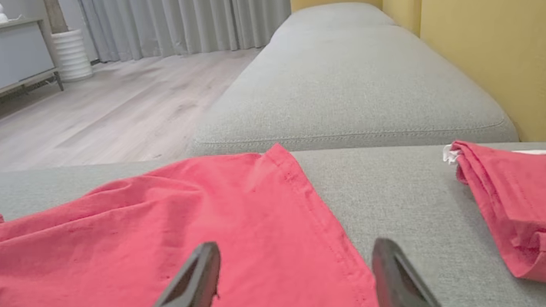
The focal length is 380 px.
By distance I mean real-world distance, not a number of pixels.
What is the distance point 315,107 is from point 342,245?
16.91 inches

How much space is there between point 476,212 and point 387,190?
7.3cm

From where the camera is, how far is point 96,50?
4.01 metres

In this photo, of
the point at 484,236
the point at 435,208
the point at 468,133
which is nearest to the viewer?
the point at 484,236

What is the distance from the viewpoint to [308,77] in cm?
80.0

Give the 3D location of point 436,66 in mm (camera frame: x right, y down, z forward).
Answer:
(339, -178, 808)

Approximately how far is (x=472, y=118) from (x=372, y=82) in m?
0.20

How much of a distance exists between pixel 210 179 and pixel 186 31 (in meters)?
3.73

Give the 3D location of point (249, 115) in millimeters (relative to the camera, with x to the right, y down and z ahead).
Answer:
(-39, -63, 670)

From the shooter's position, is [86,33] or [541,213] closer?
[541,213]

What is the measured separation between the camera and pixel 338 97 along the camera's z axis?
677 mm

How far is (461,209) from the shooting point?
286mm

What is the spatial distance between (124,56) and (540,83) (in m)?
4.00

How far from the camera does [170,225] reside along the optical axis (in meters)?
0.28

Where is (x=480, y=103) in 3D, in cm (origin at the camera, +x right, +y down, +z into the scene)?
(33.8, -8.2, 62.2)

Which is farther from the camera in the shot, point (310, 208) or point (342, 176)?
point (342, 176)

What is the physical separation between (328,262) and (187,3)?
12.619ft

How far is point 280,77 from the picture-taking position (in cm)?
83.4

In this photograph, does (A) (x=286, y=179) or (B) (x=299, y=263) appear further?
(A) (x=286, y=179)

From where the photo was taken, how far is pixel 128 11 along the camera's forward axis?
150.93 inches

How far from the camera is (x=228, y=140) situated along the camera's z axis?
2.073ft

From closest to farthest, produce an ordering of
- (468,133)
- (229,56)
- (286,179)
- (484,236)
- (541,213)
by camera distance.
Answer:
(541,213) → (484,236) → (286,179) → (468,133) → (229,56)

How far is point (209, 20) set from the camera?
12.335 feet
